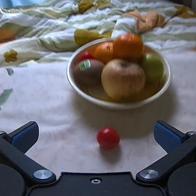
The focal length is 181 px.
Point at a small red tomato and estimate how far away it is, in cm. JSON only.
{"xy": [108, 136], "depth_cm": 23.9}
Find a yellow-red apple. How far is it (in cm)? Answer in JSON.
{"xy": [123, 78], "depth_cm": 26.6}
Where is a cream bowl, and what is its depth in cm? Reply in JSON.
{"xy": [166, 82], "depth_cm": 29.7}
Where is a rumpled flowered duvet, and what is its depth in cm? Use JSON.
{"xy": [11, 29], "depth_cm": 82.8}
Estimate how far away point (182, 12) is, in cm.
100.7
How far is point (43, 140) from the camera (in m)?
0.263
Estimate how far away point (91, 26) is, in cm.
90.8
